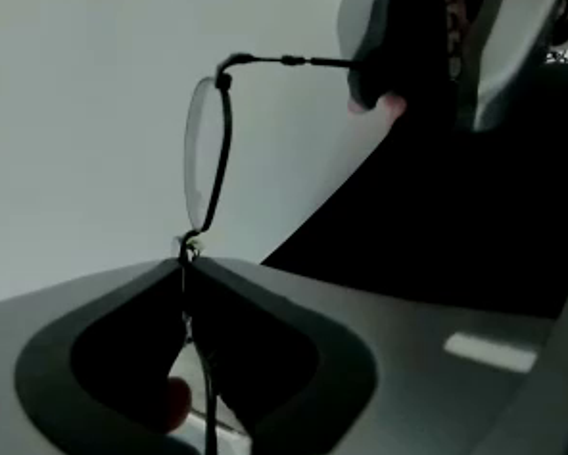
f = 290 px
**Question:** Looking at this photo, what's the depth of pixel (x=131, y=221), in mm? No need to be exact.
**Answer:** about 209 mm

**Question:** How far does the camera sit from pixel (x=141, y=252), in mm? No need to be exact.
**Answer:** about 223 mm

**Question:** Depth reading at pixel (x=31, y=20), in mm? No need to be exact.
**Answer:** about 107 mm

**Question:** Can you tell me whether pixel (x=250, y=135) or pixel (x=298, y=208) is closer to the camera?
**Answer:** pixel (x=250, y=135)

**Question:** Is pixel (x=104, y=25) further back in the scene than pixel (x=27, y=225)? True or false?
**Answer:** false

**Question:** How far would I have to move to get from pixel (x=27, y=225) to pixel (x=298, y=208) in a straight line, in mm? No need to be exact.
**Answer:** about 240 mm

